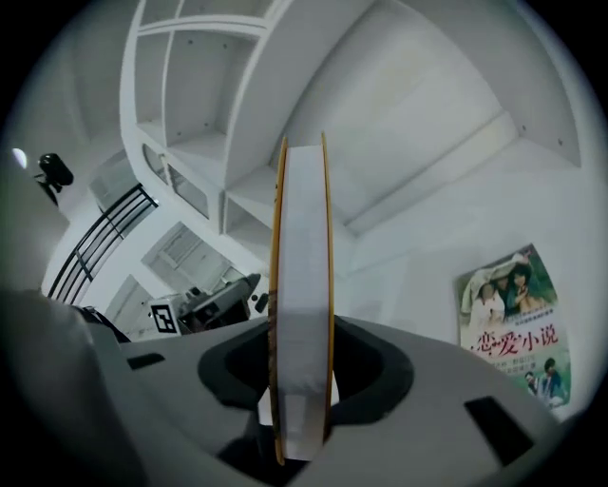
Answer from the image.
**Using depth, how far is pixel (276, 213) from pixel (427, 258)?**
Around 34.1 centimetres.

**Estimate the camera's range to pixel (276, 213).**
Around 10.2 centimetres.

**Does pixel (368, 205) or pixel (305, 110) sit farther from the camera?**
Pixel (368, 205).

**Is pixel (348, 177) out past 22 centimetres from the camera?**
Yep.

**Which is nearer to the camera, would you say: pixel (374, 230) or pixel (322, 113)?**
Pixel (322, 113).

